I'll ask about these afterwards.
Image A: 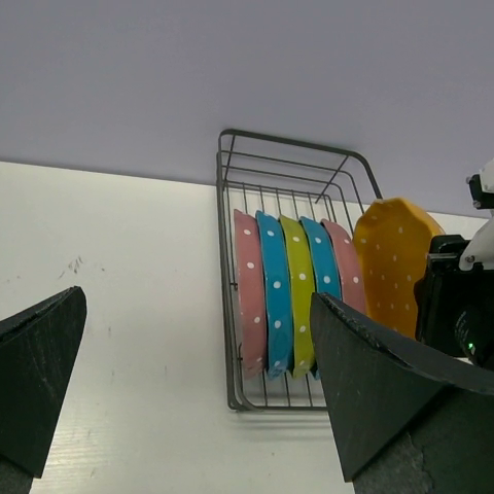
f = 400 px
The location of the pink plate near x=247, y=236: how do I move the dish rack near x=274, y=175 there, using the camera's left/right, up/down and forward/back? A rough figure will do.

68 mm left, 111 mm down, 267 mm back

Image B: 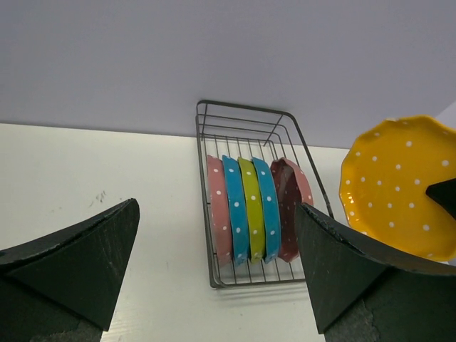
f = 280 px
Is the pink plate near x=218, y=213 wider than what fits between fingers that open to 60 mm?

no

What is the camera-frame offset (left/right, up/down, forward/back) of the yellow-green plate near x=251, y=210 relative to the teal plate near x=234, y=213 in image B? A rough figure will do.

27 mm right, 2 mm up, 13 mm forward

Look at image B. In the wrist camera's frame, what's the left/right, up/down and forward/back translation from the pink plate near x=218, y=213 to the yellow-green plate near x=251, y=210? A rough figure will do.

50 mm right, 2 mm up, 18 mm forward

